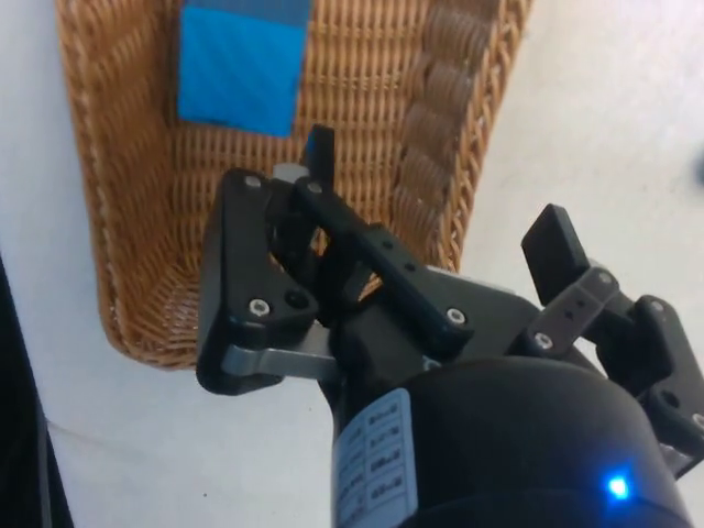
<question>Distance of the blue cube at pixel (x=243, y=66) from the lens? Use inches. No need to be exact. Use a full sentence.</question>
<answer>In camera coordinates, the blue cube at pixel (x=243, y=66) has a depth of 11 inches.</answer>
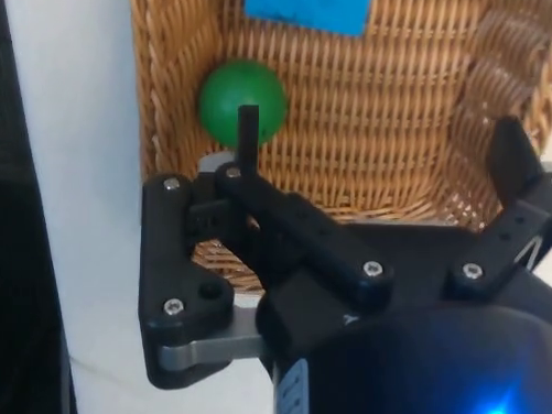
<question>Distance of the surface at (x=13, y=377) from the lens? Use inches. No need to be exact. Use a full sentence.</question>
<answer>In camera coordinates, the surface at (x=13, y=377) has a depth of 41 inches.</answer>
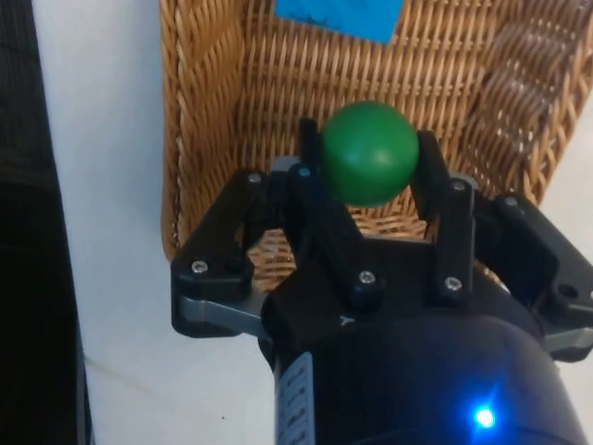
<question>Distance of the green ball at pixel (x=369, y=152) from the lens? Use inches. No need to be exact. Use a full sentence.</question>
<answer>In camera coordinates, the green ball at pixel (x=369, y=152) has a depth of 8 inches.</answer>
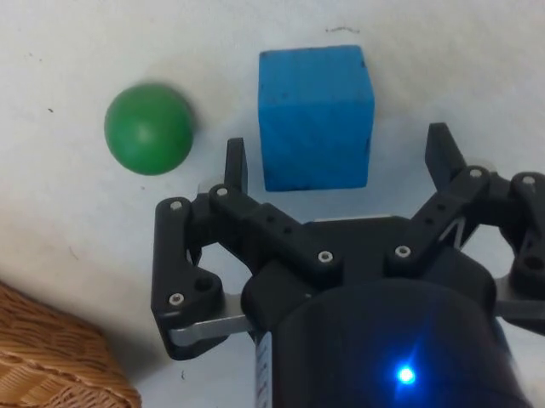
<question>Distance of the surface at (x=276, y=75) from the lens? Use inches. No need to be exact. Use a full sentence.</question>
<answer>In camera coordinates, the surface at (x=276, y=75) has a depth of 9 inches.</answer>
